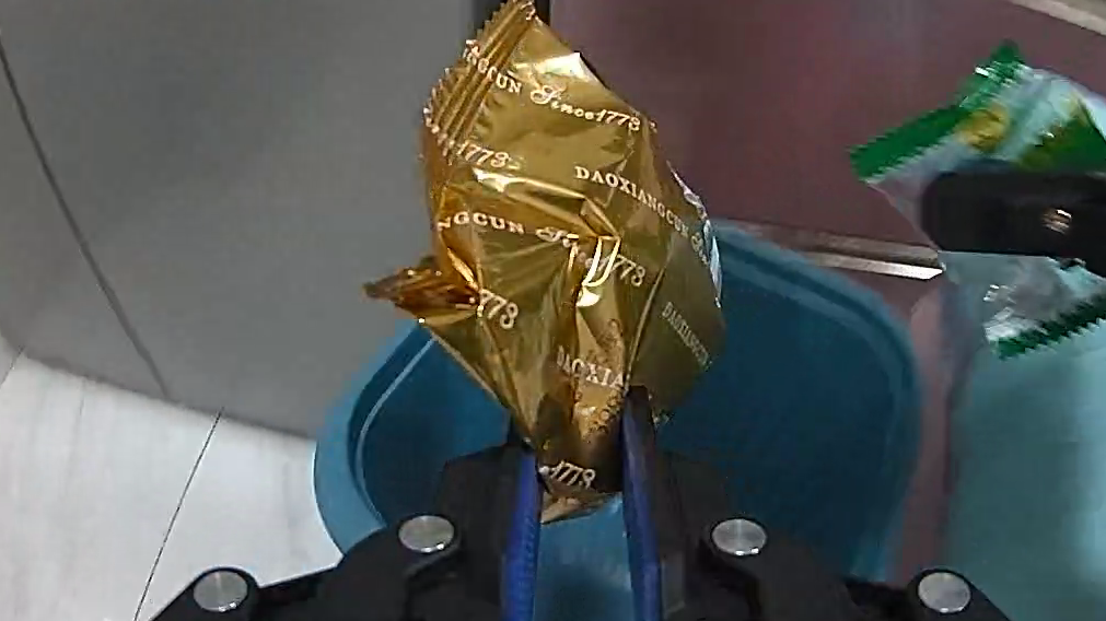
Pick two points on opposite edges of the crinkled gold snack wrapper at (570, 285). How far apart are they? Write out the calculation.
Real size ≈ 7.7 cm
Edges: (427, 103), (668, 409)
Apparent size = √((668 − 427)² + (409 − 103)²) = 390 px
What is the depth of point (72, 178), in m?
0.591
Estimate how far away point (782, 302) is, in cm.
29.8
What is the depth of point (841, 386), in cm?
28.9
